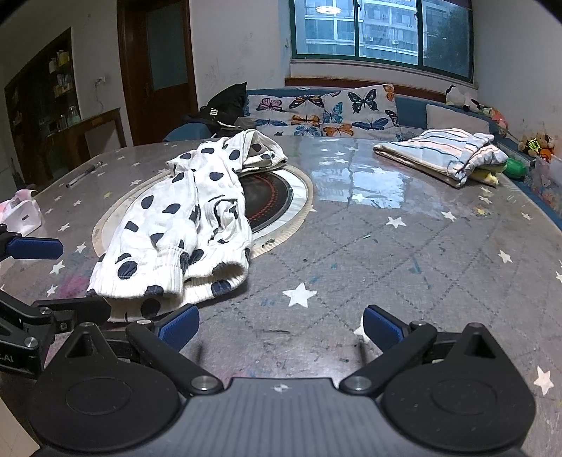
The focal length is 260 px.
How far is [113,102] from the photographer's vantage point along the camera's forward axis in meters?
2.070

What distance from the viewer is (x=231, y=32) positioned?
5.333 feet

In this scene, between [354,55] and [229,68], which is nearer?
[229,68]

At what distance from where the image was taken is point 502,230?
0.259 m

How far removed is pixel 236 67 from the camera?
182.6 centimetres

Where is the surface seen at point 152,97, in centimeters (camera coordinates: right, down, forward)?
(-134.8, -153.8, 222.0)

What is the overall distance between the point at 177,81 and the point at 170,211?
262.7cm

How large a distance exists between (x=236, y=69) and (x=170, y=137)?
97.7 cm

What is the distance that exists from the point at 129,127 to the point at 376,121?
2.387m

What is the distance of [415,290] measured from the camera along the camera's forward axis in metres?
0.197

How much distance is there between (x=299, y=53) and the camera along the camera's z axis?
7.331ft

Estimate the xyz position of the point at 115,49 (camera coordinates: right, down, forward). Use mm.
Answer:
(-1688, -1972, 1705)

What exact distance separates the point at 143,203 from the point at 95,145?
122.89 inches

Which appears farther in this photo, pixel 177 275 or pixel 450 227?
pixel 450 227

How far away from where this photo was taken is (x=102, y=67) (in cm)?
181.8

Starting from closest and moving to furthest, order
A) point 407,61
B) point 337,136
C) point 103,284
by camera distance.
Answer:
point 103,284, point 337,136, point 407,61

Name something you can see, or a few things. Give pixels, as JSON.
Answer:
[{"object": "pink-white pouch", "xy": [21, 211]}]

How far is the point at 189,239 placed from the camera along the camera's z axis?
212mm
